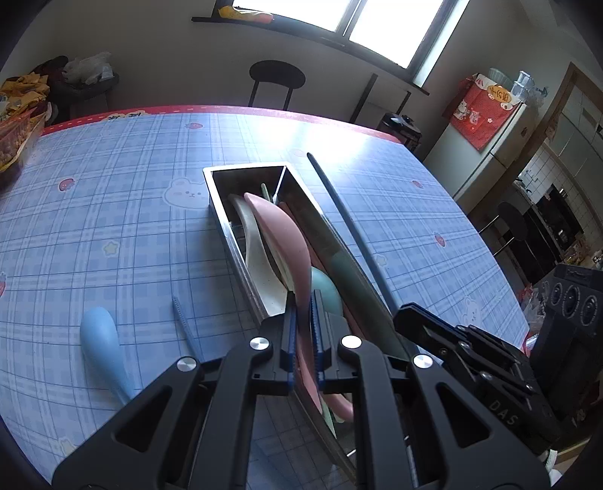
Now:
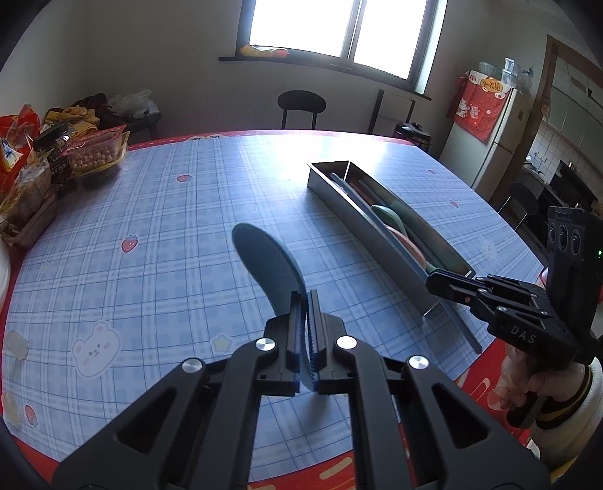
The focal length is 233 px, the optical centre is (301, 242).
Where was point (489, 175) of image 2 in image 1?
[477, 185]
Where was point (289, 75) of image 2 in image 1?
[270, 43]
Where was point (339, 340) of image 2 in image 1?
on the gripper
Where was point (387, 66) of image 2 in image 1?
[387, 51]
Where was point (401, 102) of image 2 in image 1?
[394, 91]
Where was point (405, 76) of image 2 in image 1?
[405, 65]
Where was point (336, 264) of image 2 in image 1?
hidden
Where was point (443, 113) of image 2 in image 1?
[439, 111]
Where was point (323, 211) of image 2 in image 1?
[216, 261]
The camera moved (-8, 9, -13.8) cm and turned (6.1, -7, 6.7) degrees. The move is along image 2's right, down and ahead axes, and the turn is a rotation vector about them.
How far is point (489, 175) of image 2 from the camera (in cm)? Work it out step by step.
Match in image 1: (477, 185)
Lens distortion: too large to triangulate
Depth by eye ≈ 138.6 cm
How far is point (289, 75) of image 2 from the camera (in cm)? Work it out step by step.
Match in image 1: (270, 43)
Lens distortion: too large to triangulate
Depth by eye ≈ 104.0 cm
